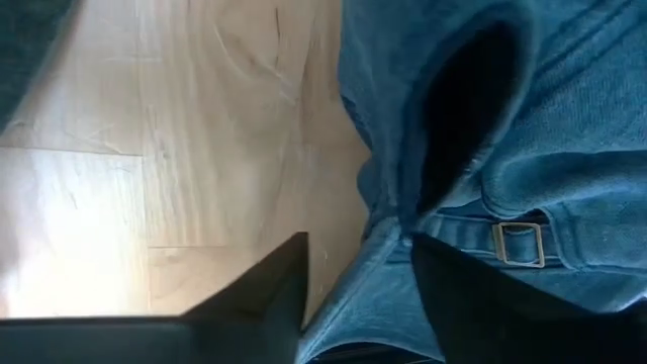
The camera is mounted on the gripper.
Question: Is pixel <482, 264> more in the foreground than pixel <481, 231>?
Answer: yes

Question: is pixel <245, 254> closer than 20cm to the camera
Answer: yes

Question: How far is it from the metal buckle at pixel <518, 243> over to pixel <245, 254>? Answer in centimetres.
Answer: Best guess: 12.7cm.

